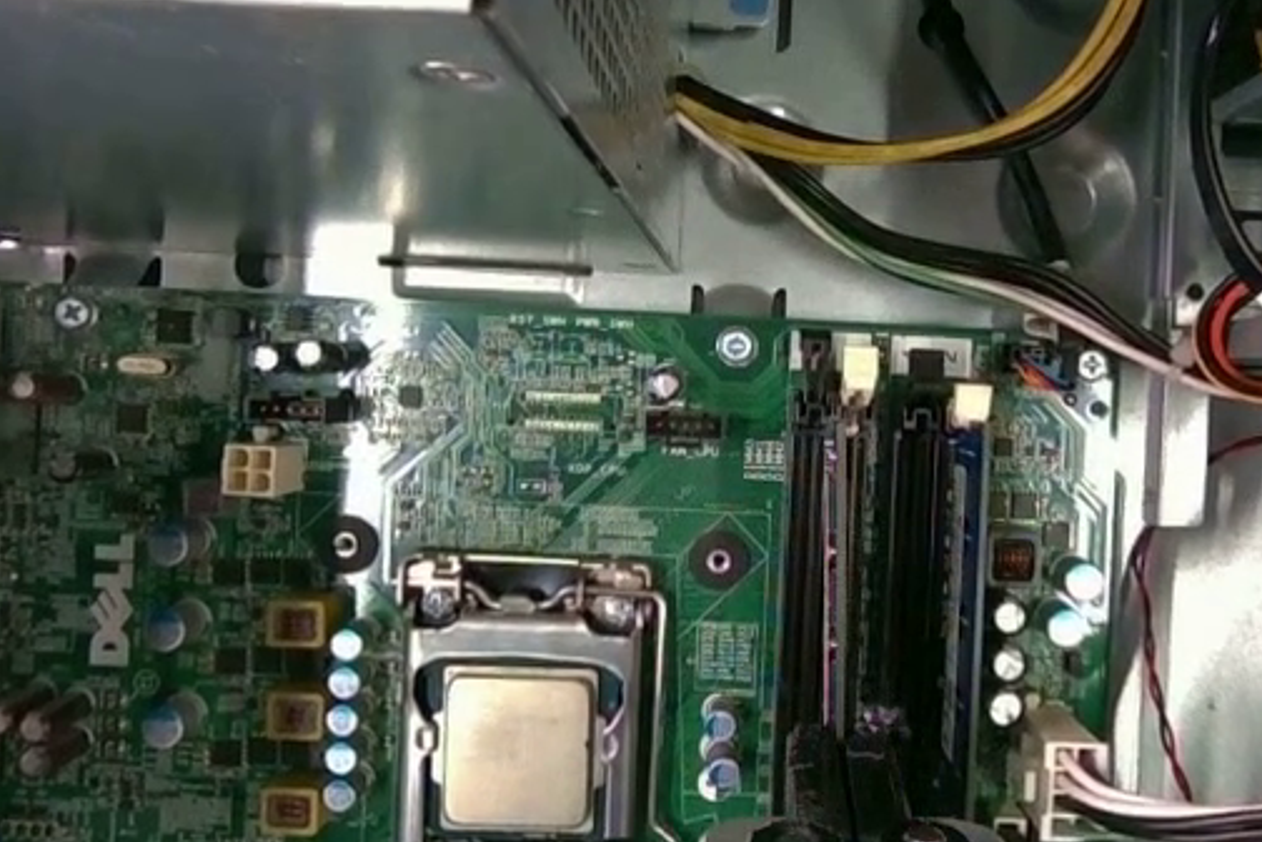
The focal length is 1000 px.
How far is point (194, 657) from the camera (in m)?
0.20
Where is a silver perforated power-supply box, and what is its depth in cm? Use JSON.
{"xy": [324, 21], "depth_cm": 6.2}
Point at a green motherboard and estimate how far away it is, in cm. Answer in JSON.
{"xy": [309, 542], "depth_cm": 19.9}
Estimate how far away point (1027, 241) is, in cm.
21.3
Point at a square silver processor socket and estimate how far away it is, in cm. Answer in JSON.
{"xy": [514, 755], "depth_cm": 19.4}
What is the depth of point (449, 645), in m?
0.19
